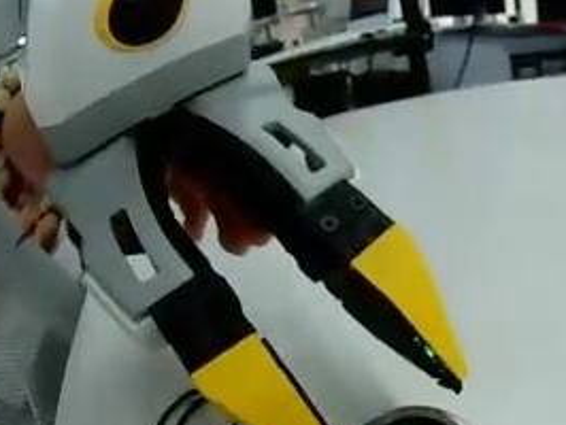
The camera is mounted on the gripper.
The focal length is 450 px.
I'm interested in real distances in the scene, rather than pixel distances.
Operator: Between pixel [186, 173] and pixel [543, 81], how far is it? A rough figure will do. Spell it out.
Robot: Seven hundred eight millimetres
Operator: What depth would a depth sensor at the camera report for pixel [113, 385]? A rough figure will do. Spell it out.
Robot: Two hundred fourteen millimetres
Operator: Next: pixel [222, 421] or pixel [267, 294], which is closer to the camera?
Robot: Pixel [222, 421]
